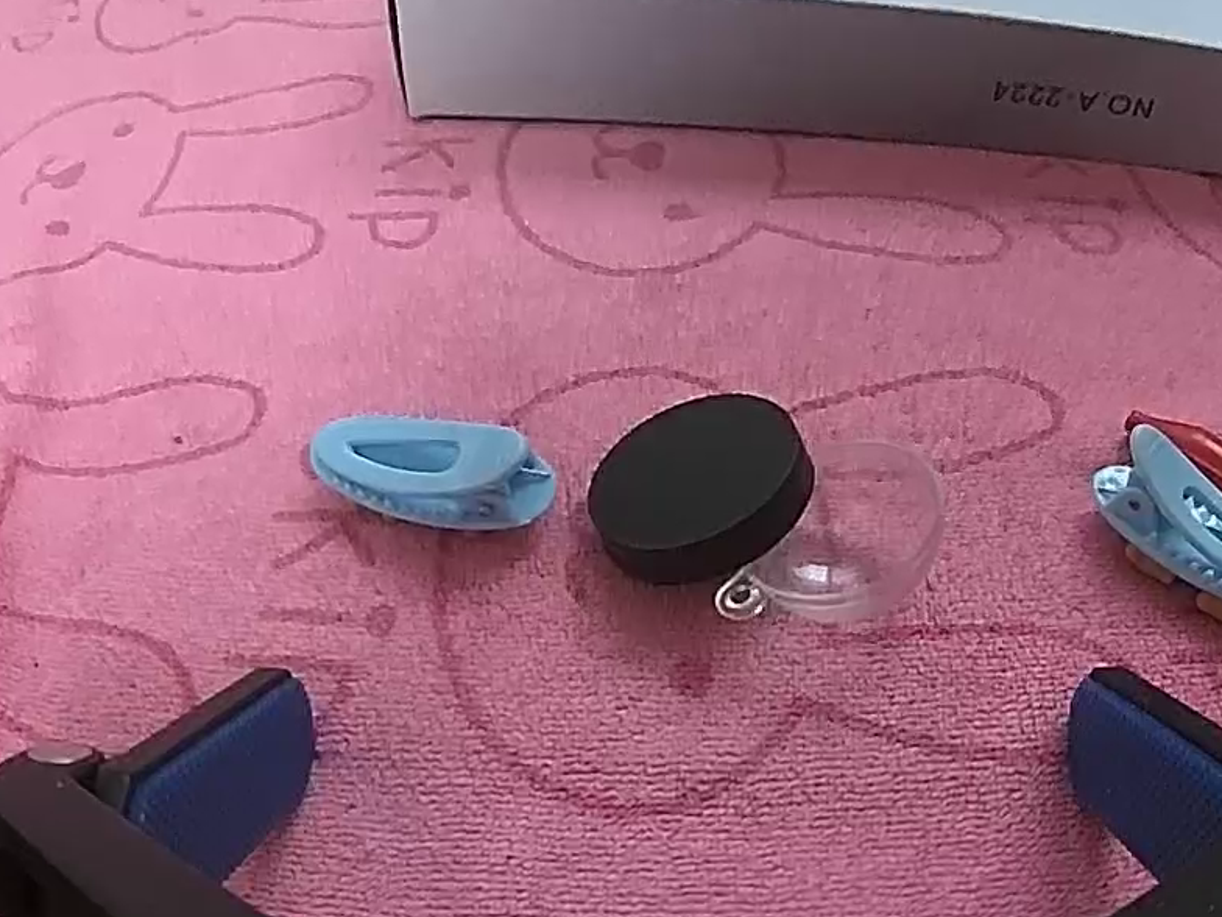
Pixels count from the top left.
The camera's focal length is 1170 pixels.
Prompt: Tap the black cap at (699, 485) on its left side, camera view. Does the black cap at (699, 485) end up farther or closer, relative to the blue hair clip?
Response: farther

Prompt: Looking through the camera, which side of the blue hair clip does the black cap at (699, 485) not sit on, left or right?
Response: left

